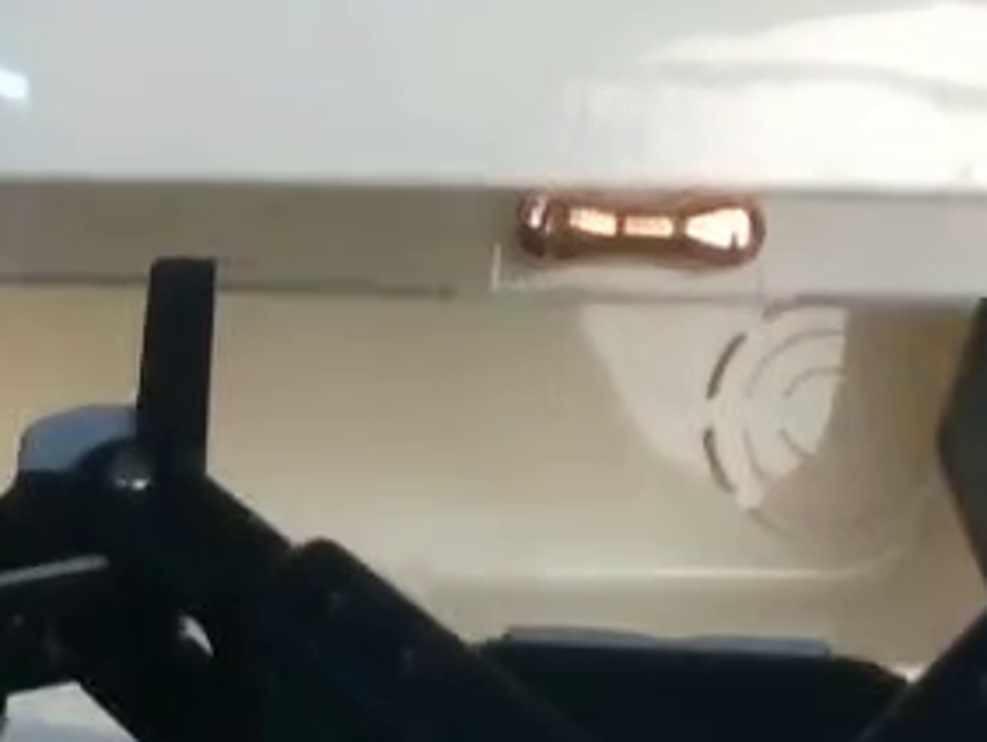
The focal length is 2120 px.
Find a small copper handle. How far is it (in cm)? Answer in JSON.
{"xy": [701, 236], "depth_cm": 37.3}
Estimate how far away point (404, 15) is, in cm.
37.1
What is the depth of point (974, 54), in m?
0.37
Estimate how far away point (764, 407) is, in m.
0.64
